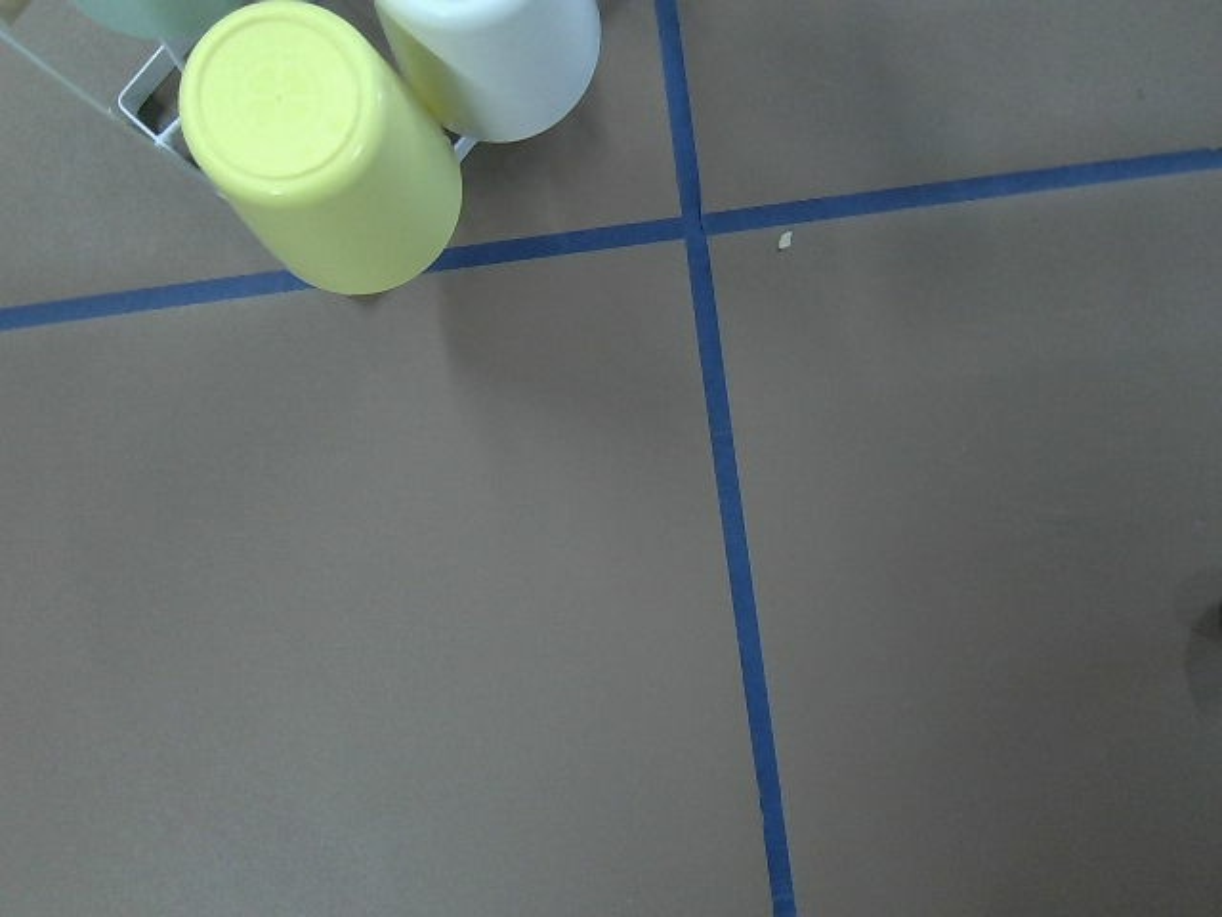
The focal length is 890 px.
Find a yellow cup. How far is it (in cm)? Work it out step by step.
Pixel: (308, 132)
Edges: (239, 215), (397, 81)
Apparent size = √((397 − 239)² + (215 − 81)²) = 207 px
Real size ≈ 5.9 cm
Depth = focal length × real size / apparent size = 890 × 5.9 / 207 = 25.4 cm
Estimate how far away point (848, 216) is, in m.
0.393
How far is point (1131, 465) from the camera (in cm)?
39.2
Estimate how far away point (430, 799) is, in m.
0.392
